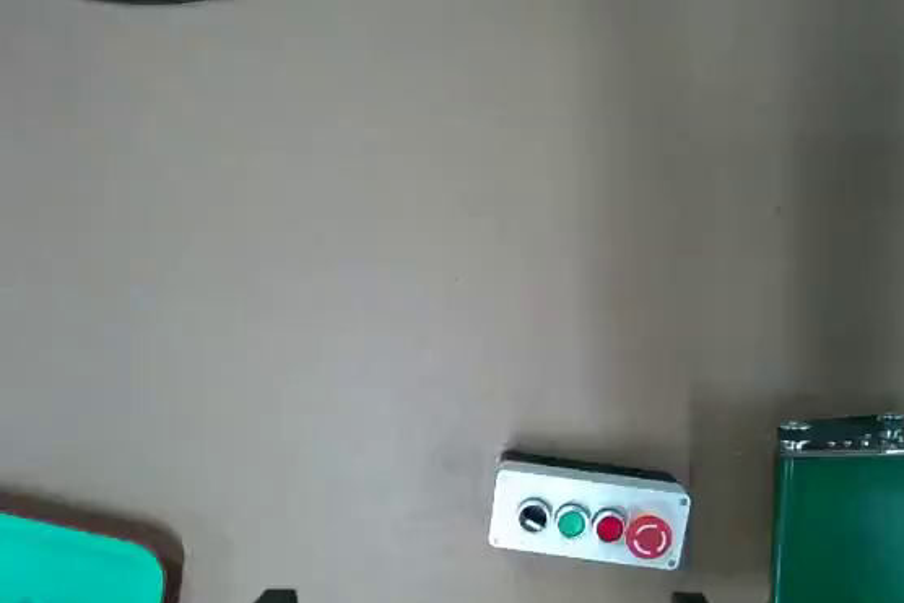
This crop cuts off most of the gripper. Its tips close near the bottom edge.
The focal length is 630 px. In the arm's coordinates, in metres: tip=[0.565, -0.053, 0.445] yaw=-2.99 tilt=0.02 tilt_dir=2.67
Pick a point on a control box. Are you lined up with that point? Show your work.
Control box: pixel (589, 519)
Going straight down, the gripper lands at: (513, 385)
Error right in the picture ≈ 0.065 m
Error up in the picture ≈ -0.109 m
Picture right, in the arm's axes = (cos(yaw), sin(yaw)) = (cos(-2.99), sin(-2.99)) = (-0.989, -0.151)
Picture up, in the arm's axes = (-sin(yaw), cos(yaw)) = (0.151, -0.989)
Move = error right × picture right + error up × picture up = 0.065 × (-0.989, -0.151) + (-0.109) × (0.151, -0.989) = (-0.081, 0.098) m
Target = tip + move = (0.565, -0.053) + (-0.081, 0.098) = (0.484, 0.045) m
Distance to move = √((-0.081)² + 0.098²) = 0.127 m
Lined up (within 0.02 m)? 0.127 ≥ 0.02, so no
